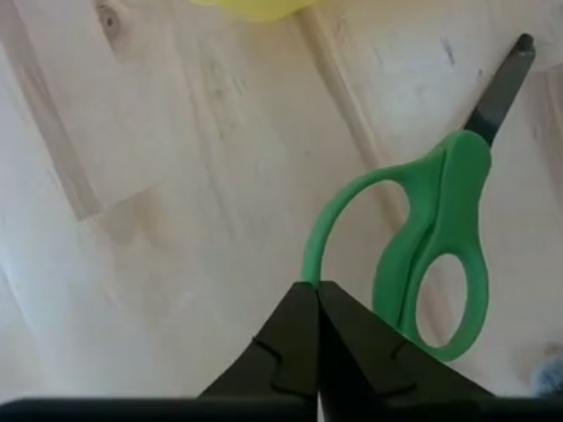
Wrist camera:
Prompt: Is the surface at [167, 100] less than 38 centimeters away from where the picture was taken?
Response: yes

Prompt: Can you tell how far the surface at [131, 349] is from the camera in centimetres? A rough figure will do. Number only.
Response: 19

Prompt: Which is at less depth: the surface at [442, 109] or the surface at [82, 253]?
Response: surface at [442, 109]

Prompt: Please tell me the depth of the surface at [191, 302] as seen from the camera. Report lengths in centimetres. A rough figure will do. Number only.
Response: 19

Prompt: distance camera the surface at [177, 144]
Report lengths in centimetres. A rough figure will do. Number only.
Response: 18

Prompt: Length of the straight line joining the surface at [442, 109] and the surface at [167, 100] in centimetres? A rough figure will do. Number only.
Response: 10

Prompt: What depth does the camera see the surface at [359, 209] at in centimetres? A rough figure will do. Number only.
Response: 17

